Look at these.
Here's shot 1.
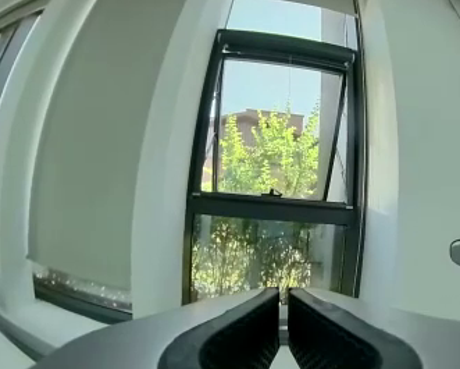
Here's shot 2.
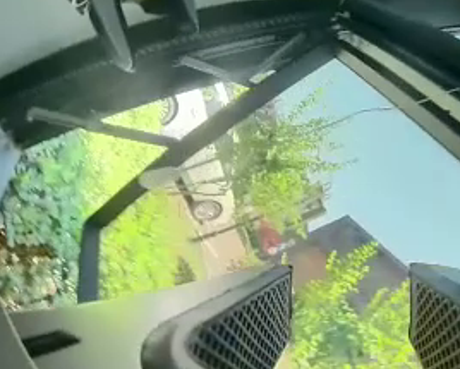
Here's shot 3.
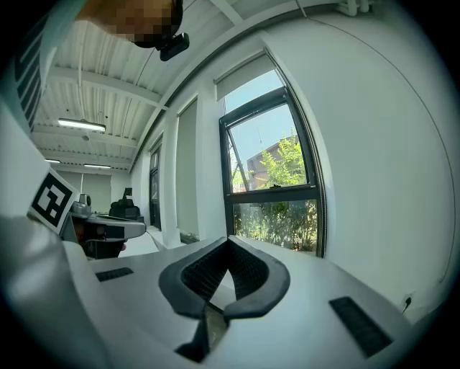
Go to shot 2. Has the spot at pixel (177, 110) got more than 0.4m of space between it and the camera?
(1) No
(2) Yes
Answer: (2)
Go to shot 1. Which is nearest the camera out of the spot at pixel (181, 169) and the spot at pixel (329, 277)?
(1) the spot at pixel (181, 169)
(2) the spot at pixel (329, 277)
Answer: (1)
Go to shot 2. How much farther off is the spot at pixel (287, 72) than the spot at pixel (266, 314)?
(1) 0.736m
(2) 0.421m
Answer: (2)
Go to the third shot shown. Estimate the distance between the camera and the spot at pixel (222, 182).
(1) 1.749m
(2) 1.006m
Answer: (2)
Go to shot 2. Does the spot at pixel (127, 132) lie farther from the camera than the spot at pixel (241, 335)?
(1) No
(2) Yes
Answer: (2)
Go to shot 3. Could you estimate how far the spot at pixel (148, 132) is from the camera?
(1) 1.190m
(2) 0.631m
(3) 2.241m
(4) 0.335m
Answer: (3)
